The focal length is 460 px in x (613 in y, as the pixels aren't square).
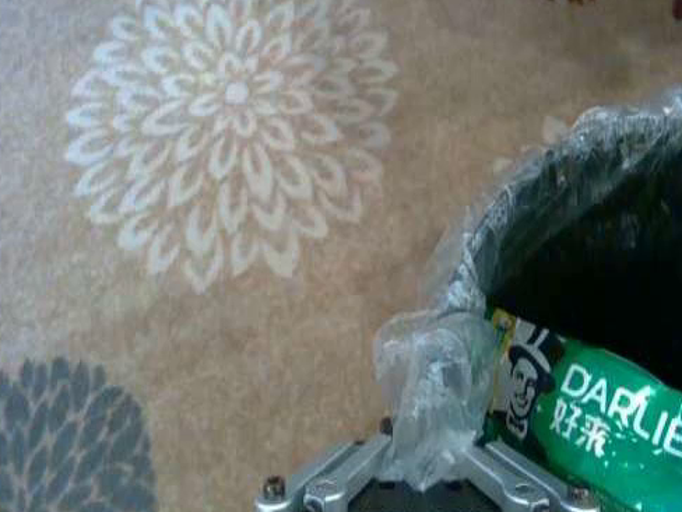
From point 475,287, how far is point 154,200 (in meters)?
0.527

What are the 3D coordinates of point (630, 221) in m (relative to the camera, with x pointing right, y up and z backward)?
(0.144, 0.013, -0.212)

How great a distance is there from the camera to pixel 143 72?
27.36 inches

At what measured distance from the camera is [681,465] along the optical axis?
0.160 metres

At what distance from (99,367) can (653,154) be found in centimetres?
54.3

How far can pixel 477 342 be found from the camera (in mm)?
163

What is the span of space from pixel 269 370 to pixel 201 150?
25.7 cm

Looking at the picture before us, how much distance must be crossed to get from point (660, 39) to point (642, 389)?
71.3 cm

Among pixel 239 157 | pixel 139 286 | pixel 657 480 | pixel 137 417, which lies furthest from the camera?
pixel 239 157

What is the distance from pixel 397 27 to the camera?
28.20 inches

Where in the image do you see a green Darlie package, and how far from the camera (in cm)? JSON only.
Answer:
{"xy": [632, 448], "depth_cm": 17.1}

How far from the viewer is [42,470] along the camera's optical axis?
19.28 inches

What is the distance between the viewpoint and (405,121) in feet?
2.117

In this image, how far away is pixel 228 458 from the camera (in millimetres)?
484

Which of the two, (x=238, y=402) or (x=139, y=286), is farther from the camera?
(x=139, y=286)

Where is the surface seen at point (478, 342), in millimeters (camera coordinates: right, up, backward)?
(51, -24, -163)

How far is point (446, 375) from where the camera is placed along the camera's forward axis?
153mm

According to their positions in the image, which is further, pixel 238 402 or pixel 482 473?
pixel 238 402
